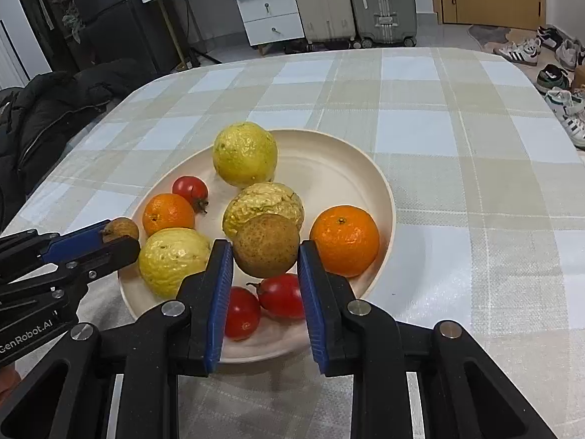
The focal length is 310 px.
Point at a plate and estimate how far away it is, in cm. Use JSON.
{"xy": [322, 167], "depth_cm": 24.8}
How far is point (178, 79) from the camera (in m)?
0.56
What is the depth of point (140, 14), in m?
1.94
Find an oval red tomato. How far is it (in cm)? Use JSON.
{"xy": [278, 293], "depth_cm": 15.5}
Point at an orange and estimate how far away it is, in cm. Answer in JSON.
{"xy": [344, 232], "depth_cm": 16.1}
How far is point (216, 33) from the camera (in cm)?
225.4
